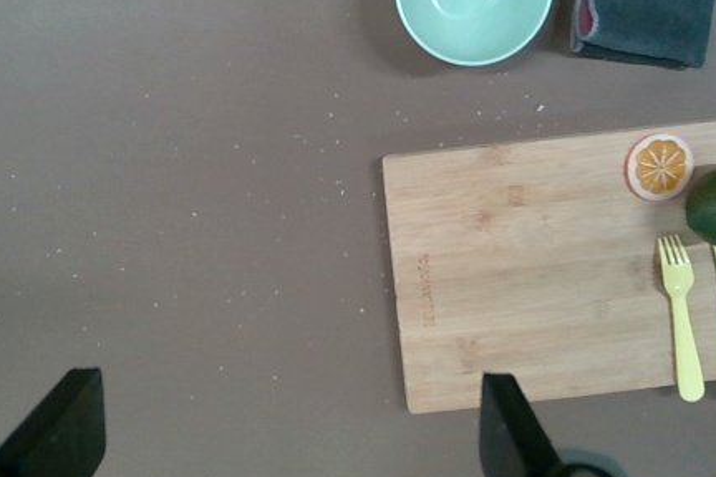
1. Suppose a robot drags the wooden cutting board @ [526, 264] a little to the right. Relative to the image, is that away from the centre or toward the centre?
away from the centre
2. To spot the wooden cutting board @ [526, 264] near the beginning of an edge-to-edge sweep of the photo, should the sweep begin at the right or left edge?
right
